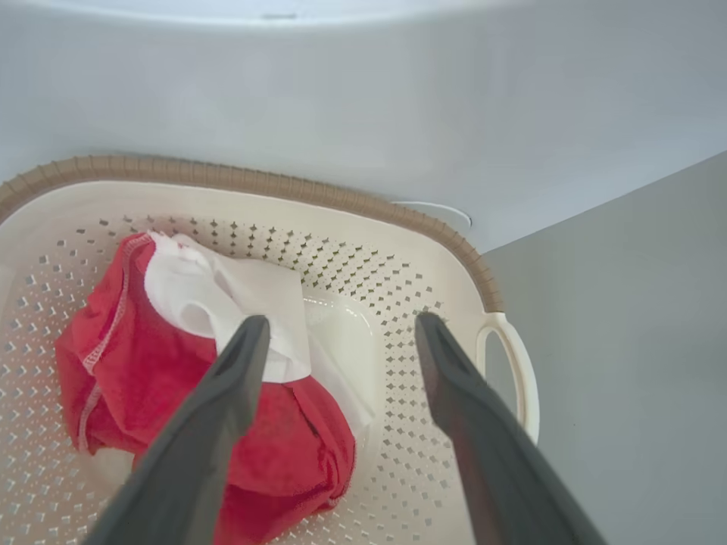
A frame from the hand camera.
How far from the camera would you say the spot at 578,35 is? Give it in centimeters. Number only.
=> 13.8
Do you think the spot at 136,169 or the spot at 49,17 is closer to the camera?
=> spot at 49,17
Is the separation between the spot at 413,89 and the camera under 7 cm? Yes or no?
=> No
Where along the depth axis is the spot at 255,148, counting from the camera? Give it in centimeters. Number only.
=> 20.3
